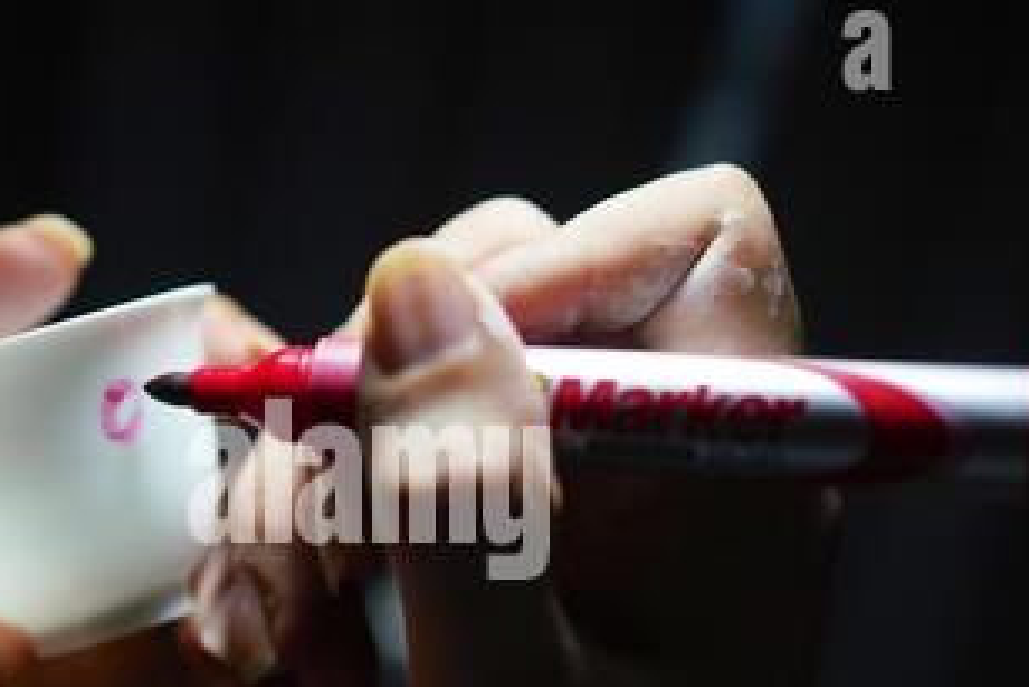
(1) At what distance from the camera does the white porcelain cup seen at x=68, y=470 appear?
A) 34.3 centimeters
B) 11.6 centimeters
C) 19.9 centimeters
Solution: A)
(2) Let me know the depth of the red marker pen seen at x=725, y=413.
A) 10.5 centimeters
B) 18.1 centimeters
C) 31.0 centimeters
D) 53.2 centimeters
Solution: C)
